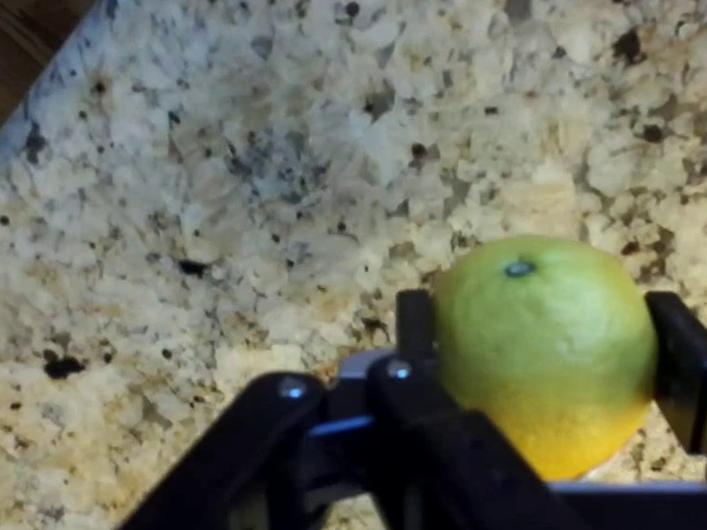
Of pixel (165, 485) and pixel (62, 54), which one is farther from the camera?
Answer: Pixel (62, 54) sits farther back.
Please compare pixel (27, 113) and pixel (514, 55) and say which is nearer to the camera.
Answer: Pixel (514, 55).
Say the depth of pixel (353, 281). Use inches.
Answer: Its depth is about 10.1 inches.
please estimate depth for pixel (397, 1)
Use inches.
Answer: Looks like 8.4 inches.
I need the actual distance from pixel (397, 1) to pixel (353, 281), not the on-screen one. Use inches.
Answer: Best guess: 3.9 inches.
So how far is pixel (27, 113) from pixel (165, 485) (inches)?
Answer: Somewhere around 7.8 inches.
